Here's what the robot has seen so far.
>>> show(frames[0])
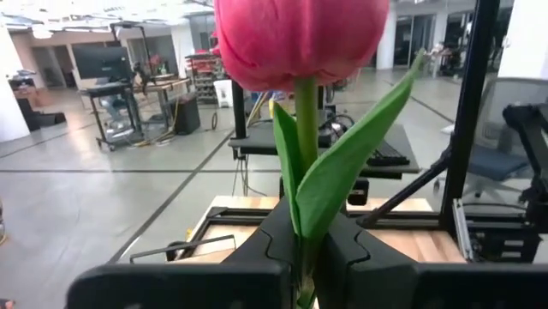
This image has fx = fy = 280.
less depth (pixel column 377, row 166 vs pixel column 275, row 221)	Pixel column 275, row 221
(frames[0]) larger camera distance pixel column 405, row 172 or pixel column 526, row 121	Pixel column 405, row 172
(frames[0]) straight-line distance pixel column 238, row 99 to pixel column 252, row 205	434mm
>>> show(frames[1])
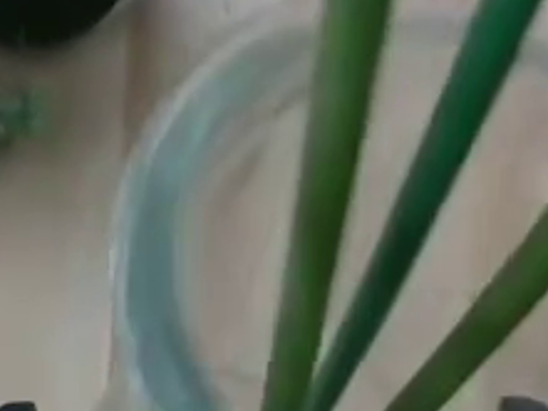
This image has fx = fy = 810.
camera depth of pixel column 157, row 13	276mm
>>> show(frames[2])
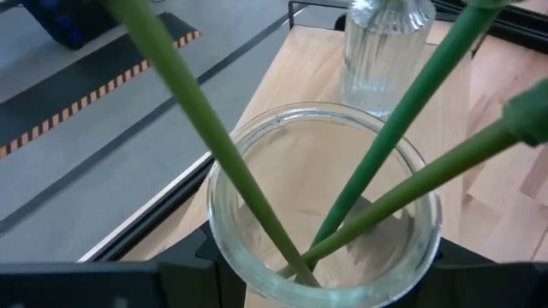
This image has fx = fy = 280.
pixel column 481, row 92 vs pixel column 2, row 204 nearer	Pixel column 481, row 92
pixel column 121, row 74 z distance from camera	1961mm
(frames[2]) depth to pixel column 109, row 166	1572mm
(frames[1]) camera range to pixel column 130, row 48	266mm
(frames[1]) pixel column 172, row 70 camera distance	266mm
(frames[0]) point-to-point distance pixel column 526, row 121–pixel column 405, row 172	394mm
